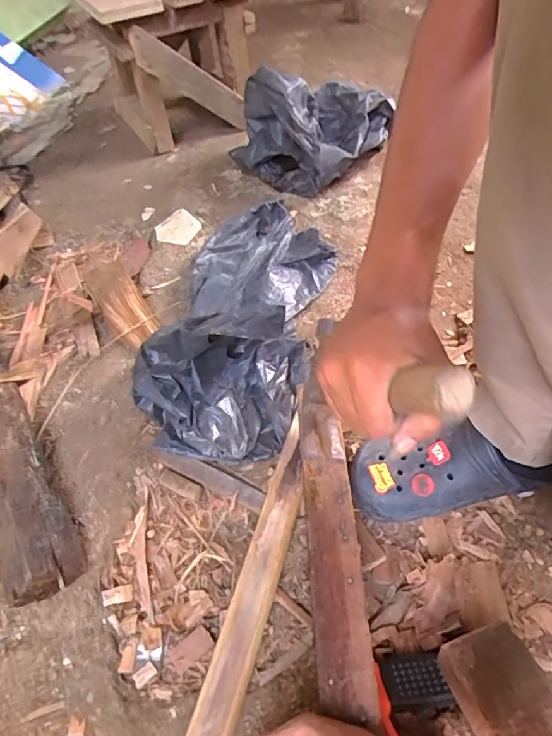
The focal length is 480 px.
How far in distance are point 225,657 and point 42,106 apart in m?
1.254

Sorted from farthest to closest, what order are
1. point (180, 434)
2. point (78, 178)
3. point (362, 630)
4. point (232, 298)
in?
point (78, 178), point (232, 298), point (180, 434), point (362, 630)

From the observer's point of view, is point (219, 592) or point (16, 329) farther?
point (16, 329)

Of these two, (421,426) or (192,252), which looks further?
(192,252)

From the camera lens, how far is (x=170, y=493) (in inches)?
20.50

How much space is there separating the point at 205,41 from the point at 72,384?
0.863m

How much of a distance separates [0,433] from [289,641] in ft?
1.176

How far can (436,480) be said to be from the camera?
0.458m

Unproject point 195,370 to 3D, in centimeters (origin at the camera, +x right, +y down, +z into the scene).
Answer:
(-9.3, 0.3, 54.9)

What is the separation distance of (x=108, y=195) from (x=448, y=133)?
0.701 m

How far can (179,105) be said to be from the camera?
104.8cm

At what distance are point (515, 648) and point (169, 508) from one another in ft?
1.113

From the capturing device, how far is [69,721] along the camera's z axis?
388mm

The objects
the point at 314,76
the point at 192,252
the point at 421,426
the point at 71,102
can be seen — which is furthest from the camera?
the point at 314,76

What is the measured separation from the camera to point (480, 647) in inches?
14.33

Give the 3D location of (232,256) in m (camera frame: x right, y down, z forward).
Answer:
(-0.064, -0.165, 0.706)

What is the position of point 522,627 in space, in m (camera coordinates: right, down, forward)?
(0.218, 0.230, 0.423)

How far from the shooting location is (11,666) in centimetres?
41.6

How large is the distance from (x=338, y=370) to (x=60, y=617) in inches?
14.02

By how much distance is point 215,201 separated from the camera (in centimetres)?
87.3

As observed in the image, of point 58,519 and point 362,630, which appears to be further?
point 58,519

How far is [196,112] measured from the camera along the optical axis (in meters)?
1.085

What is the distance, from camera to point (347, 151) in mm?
799
